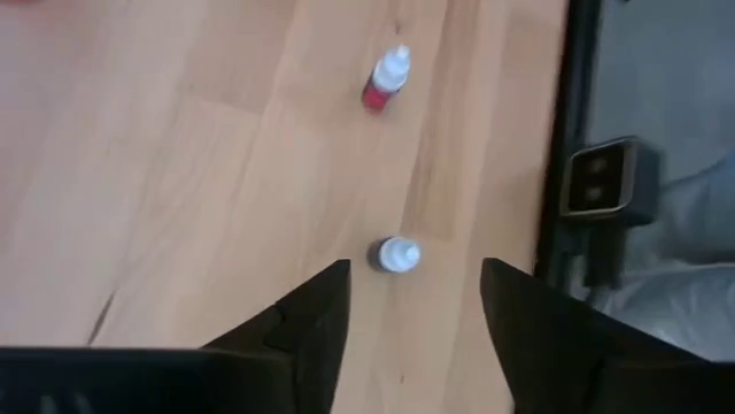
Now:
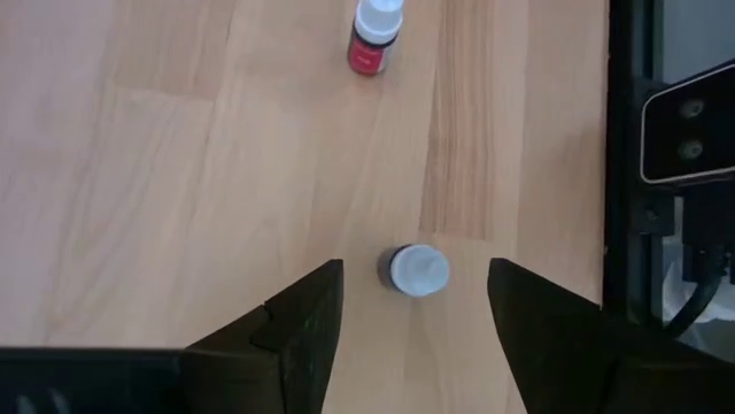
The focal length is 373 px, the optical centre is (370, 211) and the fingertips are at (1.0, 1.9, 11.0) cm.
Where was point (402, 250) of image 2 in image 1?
[388, 240]
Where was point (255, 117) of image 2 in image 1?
[288, 132]
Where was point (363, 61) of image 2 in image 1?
[373, 101]
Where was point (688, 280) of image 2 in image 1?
[586, 285]
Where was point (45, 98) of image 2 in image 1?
[135, 99]
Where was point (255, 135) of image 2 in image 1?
[287, 145]
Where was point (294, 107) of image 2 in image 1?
[317, 128]
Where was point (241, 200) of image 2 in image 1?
[273, 194]
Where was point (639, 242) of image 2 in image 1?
[558, 256]
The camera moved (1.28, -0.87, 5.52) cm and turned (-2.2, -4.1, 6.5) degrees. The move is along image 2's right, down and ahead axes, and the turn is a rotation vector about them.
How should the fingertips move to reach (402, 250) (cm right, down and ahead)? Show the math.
In image 1: (388, 240)
Lens distortion: small
With the camera's turn undone = (388, 240) rotated by (2.2, 4.1, -6.5) degrees = (417, 222)
Shift in y = 222 - 250 = -28 px
Pixels from centre = 222 - 211 = 11 px
Depth = (focal length * move down - pixels from centre * move ahead) / shift = (373 * (-0.87) - 11 * 5.52) / (-28) = (-324.51 - 60.72) / (-28) = -385.23 / (-28) = 13.8 cm
Right of the camera = (x - centre x) * depth / focal length = (402 - 370) * 13.8 / 373 = 1.2 cm
Down from the camera = (y - centre y) * depth / focal length = (250 - 211) * 13.8 / 373 = 1.4 cm
Offset = (right, down, depth) - fingertips = (1.2, 1.4, 13.8) - (1.0, 1.9, 11.0) = (0.2, -0.5, 2.8) cm
Between the fingers? no
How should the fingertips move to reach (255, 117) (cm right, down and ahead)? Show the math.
In image 1: (288, 132)
Lens distortion: small
With the camera's turn undone = (288, 132) rotated by (2.2, 4.1, -6.5) degrees = (306, 126)
Shift in x = 306 - 255 = 51 px
Pixels from centre = 306 - 370 = -64 px
Depth = (focal length * move right - pixels from centre * move ahead) / shift = (373 * 1.28 - (-64) * 5.52) / 51 = (477.44 - (-353.28)) / 51 = 830.72 / 51 = 16.3 cm
Right of the camera = (x - centre x) * depth / focal length = (255 - 370) * 16.3 / 373 = -5.0 cm
Down from the camera = (y - centre y) * depth / focal length = (117 - 211) * 16.3 / 373 = -4.1 cm
Offset = (right, down, depth) - fingertips = (-5.0, -4.1, 16.3) - (1.0, 1.9, 11.0) = (-6.0, -6.0, 5.3) cm
Between the fingers? no
